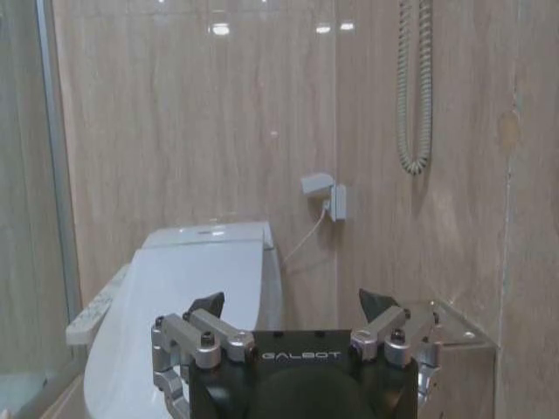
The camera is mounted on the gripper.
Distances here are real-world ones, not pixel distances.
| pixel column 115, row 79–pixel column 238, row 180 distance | 49.4 centimetres |
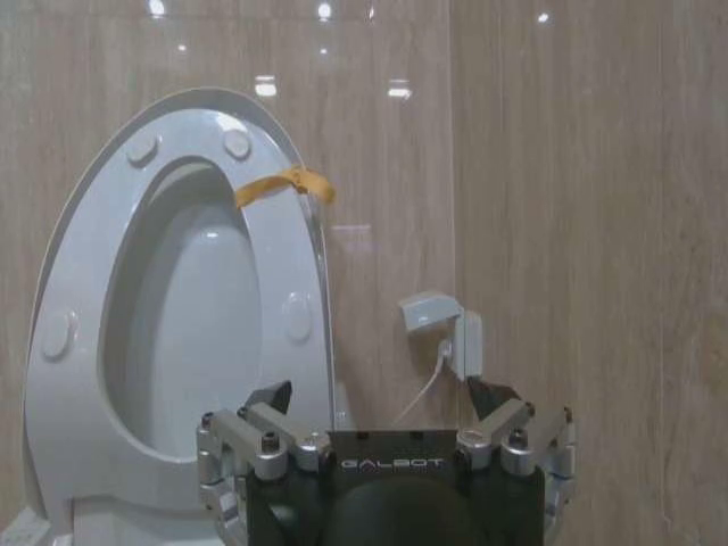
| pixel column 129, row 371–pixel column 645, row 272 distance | 59.5 centimetres |
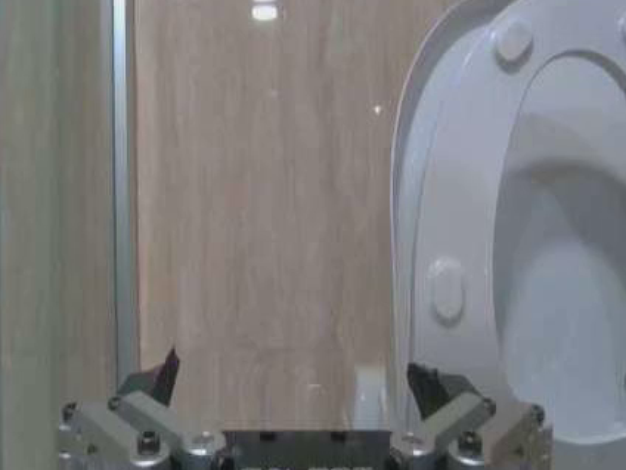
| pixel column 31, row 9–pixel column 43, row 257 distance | 21.7 centimetres |
